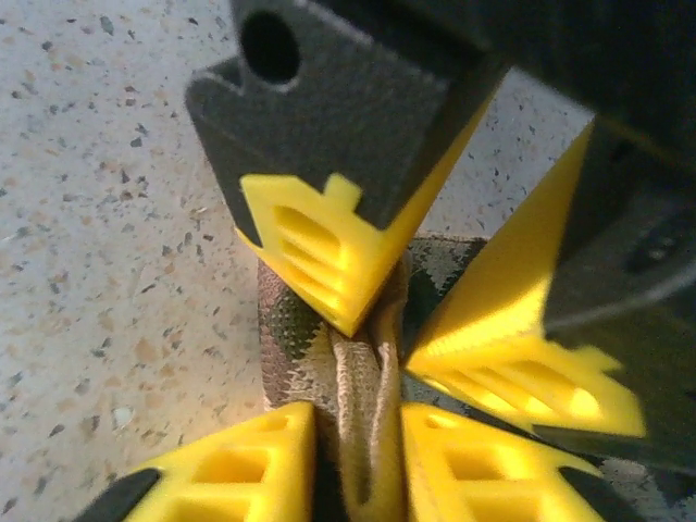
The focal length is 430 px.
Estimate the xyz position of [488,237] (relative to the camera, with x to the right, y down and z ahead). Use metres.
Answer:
(0.045, -0.009, 0.136)

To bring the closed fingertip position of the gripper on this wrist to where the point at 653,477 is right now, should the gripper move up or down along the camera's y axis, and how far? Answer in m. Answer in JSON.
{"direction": "down", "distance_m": 0.033}

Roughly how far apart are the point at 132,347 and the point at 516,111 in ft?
0.467

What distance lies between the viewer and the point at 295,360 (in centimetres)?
9.3

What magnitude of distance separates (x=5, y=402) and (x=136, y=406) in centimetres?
2.3

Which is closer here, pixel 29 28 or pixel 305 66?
pixel 305 66

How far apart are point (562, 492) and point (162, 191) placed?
0.096 metres

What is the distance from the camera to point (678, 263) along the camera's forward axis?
3.0cm

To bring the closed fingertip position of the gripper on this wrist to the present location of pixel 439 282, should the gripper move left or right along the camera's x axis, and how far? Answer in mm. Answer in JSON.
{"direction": "right", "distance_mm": 23}

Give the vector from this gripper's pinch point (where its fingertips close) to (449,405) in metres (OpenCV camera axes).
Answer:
(0.025, 0.003, 0.021)

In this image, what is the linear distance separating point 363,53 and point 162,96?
8.9 cm

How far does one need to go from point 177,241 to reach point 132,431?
0.042 m

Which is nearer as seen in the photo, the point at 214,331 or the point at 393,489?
the point at 393,489

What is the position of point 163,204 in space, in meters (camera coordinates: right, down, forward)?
(-0.043, -0.014, 0.098)

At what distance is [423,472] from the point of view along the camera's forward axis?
0.202ft

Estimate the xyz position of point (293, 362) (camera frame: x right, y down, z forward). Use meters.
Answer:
(-0.012, 0.021, 0.093)

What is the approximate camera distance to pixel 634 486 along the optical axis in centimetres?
13.0

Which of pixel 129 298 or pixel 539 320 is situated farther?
pixel 129 298

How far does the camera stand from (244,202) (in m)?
0.061

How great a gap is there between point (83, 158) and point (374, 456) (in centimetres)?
8.8

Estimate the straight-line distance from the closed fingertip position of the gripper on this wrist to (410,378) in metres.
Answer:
0.025

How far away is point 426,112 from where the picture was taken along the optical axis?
0.031 m

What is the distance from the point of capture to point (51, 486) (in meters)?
0.082

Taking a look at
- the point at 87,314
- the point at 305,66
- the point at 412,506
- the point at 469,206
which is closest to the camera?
the point at 305,66

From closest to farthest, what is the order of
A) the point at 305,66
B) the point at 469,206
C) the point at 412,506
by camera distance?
the point at 305,66
the point at 412,506
the point at 469,206

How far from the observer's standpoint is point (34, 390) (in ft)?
0.272

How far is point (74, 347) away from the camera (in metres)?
0.087
